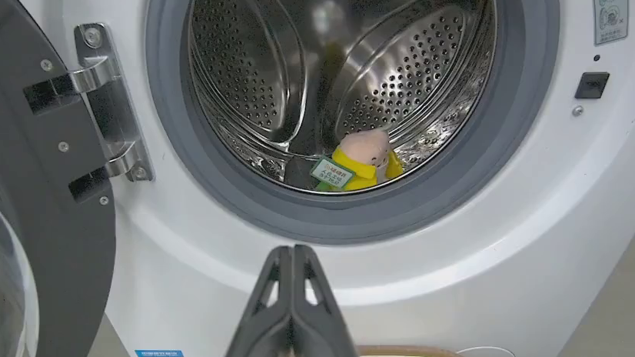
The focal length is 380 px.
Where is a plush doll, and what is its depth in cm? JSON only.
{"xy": [364, 165], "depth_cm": 49.4}
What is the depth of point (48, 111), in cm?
26.7
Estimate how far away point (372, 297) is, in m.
0.453
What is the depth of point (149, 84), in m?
0.325
